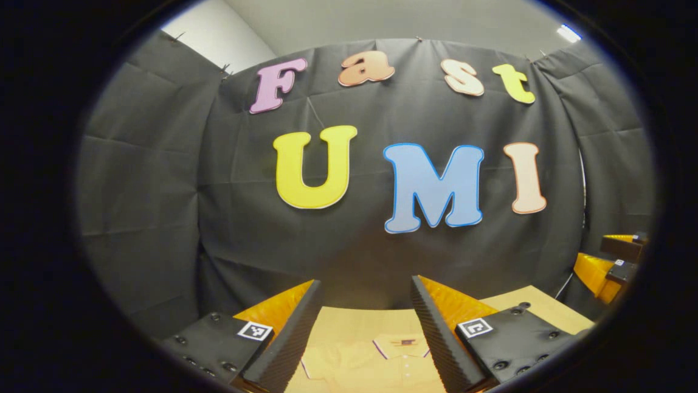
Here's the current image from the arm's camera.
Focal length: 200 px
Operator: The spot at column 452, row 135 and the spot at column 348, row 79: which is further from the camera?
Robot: The spot at column 348, row 79
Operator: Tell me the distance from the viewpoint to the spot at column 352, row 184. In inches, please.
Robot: 27.0 inches
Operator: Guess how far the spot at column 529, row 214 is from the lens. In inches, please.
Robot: 21.4 inches
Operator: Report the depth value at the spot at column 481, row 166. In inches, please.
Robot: 23.5 inches
